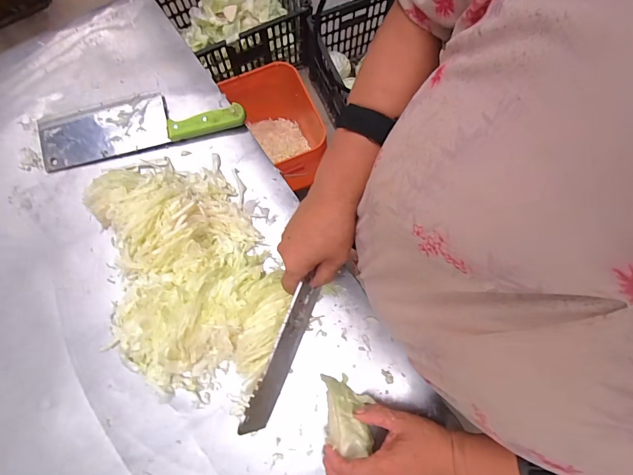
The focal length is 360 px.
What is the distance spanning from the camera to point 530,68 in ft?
0.55

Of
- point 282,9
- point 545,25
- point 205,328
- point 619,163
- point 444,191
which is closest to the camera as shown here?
point 619,163

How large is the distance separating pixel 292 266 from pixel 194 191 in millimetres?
210

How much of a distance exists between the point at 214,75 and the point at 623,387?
1.37 m

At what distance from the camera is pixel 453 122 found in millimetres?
209

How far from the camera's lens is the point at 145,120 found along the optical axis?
52.0cm

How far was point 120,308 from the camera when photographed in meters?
0.46

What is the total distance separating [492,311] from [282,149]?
3.536ft

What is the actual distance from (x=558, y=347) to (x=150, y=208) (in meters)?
0.43

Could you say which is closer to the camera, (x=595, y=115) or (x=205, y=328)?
(x=595, y=115)

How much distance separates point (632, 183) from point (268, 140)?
1.16 metres

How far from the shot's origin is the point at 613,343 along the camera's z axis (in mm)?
149

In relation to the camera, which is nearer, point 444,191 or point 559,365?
point 559,365

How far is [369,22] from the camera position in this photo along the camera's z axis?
1.25 meters

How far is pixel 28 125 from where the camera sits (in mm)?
519

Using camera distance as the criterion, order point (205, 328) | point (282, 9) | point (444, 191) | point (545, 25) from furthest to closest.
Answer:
point (282, 9) > point (205, 328) > point (444, 191) > point (545, 25)

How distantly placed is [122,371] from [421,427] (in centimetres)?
37.0

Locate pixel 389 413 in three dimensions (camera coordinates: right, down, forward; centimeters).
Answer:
(8.2, 19.9, 40.7)

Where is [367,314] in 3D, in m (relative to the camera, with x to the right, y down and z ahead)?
(0.068, 0.103, 0.483)

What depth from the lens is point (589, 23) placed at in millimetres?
142

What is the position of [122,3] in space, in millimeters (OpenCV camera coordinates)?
(-303, -366, 566)

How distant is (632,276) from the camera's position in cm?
13.7

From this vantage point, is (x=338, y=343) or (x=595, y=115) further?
(x=338, y=343)
